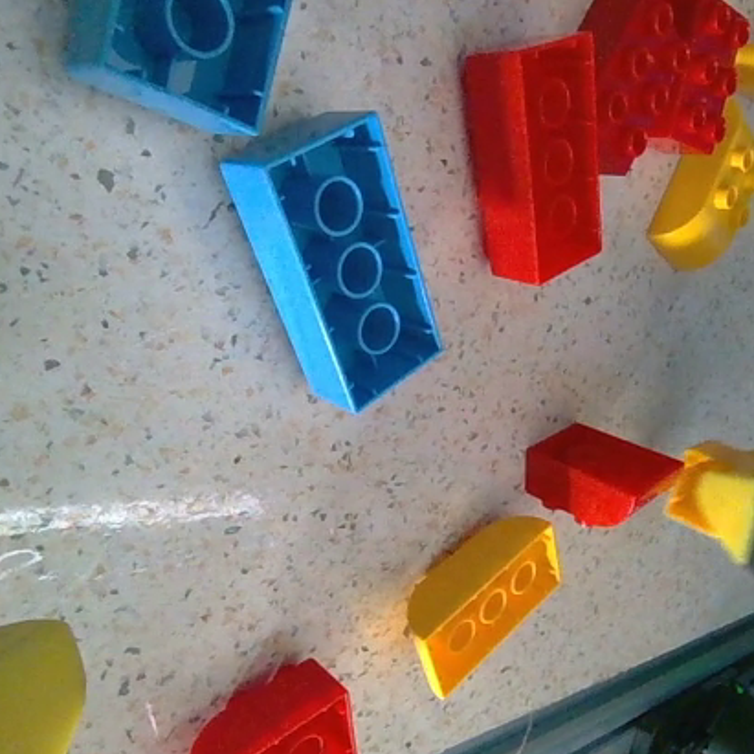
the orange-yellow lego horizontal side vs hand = right
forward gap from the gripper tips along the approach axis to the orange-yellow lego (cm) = 11.8
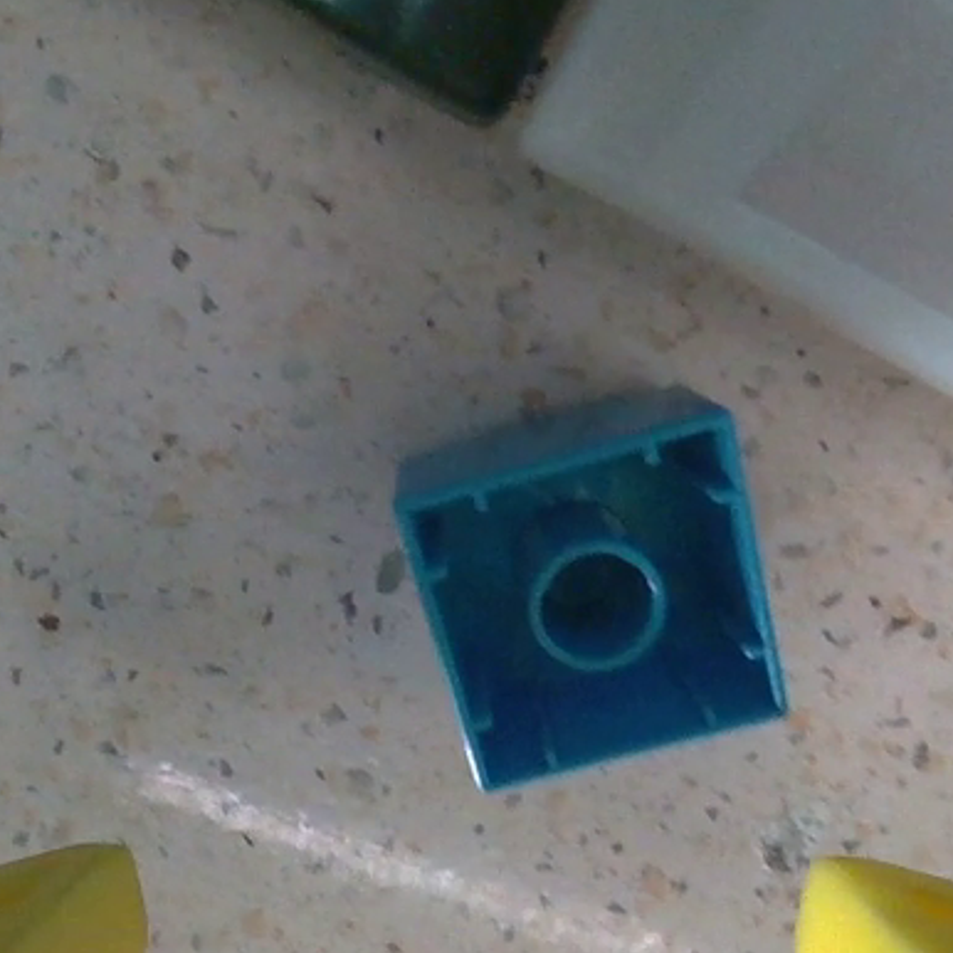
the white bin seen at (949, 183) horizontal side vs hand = right
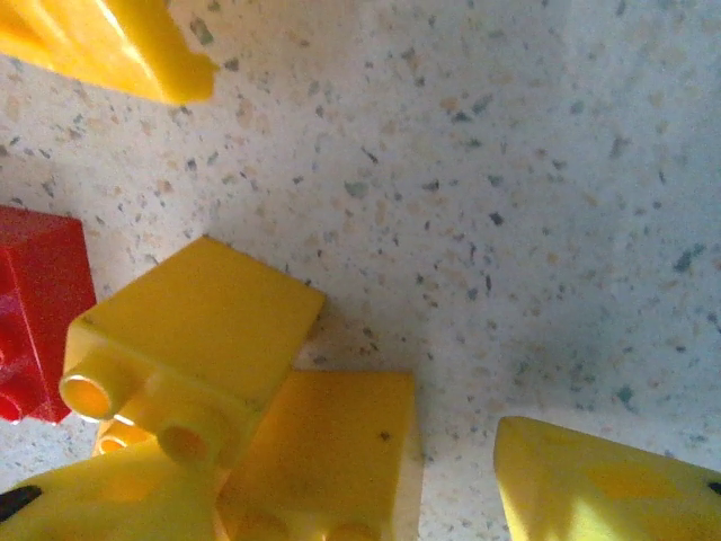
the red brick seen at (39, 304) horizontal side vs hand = left
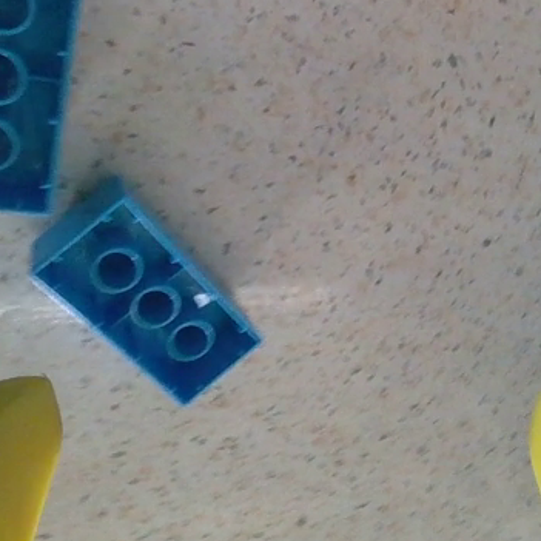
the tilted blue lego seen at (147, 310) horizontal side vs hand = left
